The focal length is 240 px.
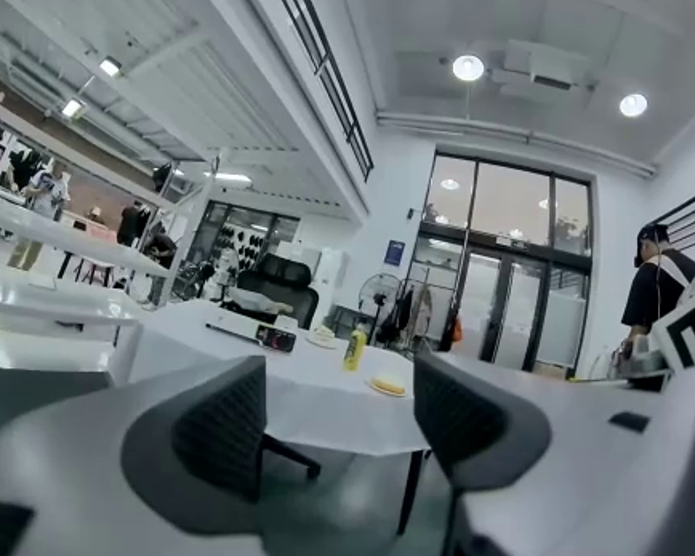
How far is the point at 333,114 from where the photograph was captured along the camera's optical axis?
2290 mm

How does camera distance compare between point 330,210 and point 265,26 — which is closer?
point 265,26

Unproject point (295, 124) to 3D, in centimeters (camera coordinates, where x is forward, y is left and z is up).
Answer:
(198.3, 49.8, 145.1)

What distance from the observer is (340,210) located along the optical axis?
15.349 feet

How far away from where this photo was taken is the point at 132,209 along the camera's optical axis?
145.20 inches

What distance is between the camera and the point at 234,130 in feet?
9.097

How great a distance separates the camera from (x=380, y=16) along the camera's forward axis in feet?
8.759

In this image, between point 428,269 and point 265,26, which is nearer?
point 265,26

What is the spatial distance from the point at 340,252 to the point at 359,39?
3.692 metres

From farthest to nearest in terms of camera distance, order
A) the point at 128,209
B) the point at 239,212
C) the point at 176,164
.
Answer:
the point at 239,212 > the point at 128,209 > the point at 176,164

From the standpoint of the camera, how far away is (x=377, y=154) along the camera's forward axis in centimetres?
472.7

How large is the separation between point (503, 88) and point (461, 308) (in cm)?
407.3

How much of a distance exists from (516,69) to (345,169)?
137.31 inches

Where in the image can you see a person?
(657,298)

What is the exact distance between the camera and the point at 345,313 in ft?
14.184

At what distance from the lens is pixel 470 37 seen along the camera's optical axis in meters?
2.597

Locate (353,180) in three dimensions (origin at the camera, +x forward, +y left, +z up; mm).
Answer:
(3428, -88, 1461)

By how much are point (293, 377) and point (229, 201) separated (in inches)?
237.30
